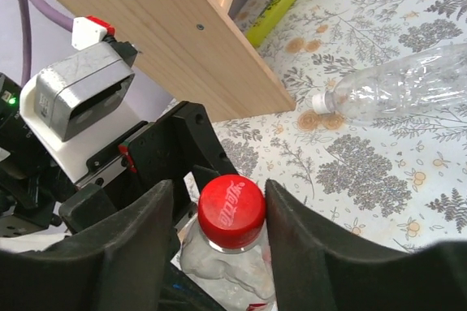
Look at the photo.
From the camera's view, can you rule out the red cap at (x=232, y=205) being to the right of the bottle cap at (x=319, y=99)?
Yes
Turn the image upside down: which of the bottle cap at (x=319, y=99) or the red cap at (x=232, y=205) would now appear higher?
The red cap
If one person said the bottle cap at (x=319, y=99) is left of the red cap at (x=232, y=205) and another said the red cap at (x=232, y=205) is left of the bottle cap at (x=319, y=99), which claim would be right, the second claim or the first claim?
The second claim
